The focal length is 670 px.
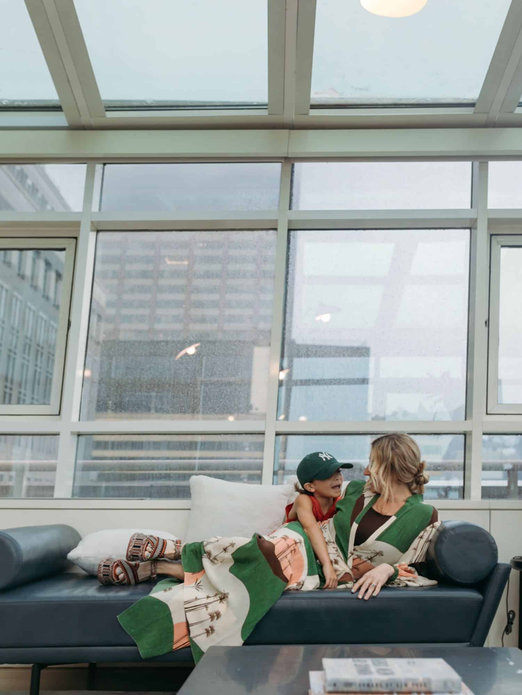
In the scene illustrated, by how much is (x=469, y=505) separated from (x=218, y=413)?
1.39 m

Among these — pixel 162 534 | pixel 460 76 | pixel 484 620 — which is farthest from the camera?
pixel 460 76

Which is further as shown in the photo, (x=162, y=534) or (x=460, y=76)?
(x=460, y=76)

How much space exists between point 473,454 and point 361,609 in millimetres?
1404

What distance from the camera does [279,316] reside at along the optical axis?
3.71 metres

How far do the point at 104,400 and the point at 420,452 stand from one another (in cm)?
176

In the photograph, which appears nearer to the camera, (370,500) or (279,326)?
(370,500)

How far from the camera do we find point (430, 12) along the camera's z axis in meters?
3.30

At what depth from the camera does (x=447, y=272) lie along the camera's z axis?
3807 mm

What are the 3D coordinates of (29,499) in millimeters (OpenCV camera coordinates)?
(-1163, 764, 3381)

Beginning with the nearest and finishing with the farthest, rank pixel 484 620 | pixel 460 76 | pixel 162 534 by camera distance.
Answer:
1. pixel 484 620
2. pixel 162 534
3. pixel 460 76

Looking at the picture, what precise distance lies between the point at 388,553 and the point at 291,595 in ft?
1.47

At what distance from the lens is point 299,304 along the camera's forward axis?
151 inches

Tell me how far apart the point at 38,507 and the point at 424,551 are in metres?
1.90

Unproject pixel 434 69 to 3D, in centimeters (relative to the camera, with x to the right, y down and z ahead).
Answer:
(91, -147, 354)

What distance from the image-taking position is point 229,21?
11.2 feet

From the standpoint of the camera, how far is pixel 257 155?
3.78m

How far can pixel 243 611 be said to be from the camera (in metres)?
2.36

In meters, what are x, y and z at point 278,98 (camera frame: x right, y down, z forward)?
(0.09, -1.34, 3.62)

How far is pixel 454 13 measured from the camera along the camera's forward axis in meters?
3.30

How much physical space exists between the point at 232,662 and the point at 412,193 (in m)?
2.90

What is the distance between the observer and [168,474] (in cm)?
364

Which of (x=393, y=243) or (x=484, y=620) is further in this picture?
(x=393, y=243)
